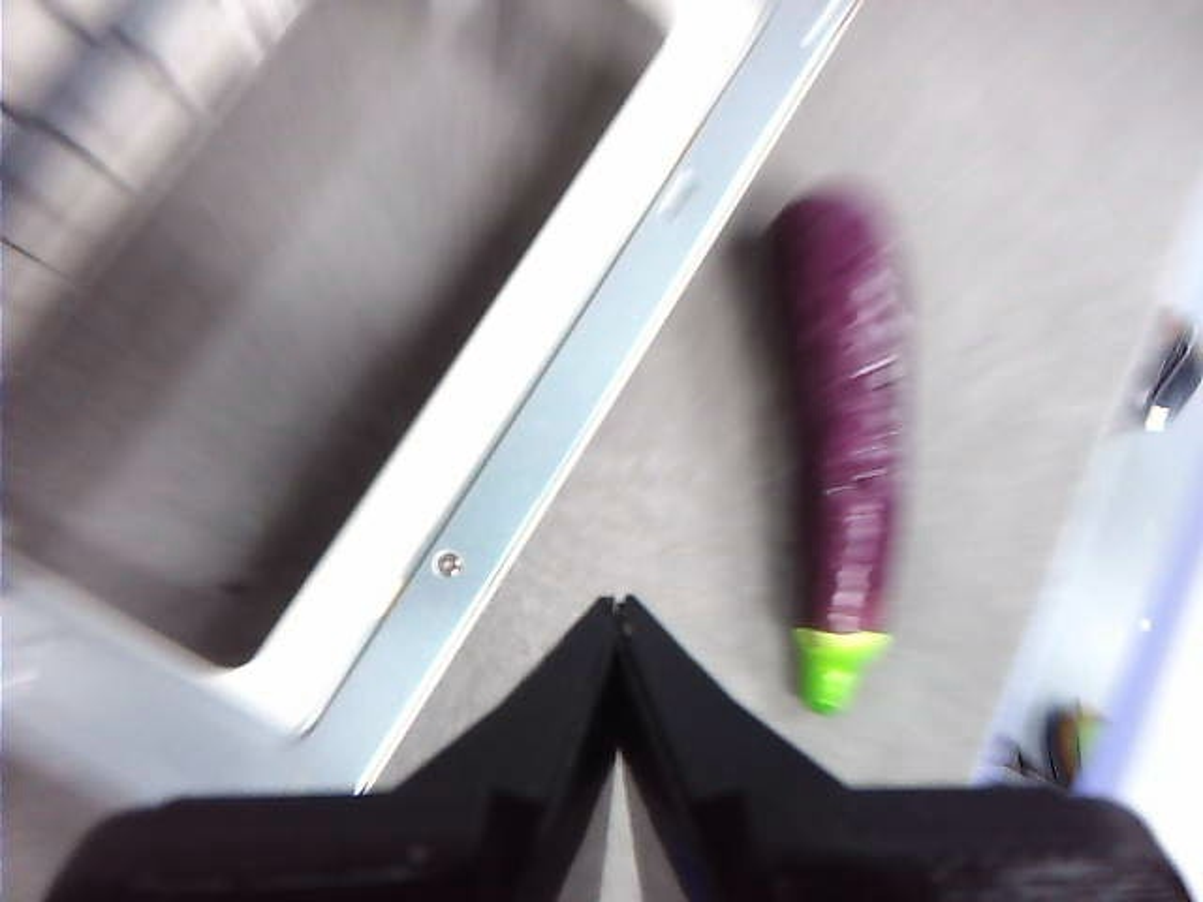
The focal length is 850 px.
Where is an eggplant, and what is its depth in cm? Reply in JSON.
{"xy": [841, 440], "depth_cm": 27.5}
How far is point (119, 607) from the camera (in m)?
0.25
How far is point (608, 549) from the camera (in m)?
0.29
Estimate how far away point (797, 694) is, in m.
0.30
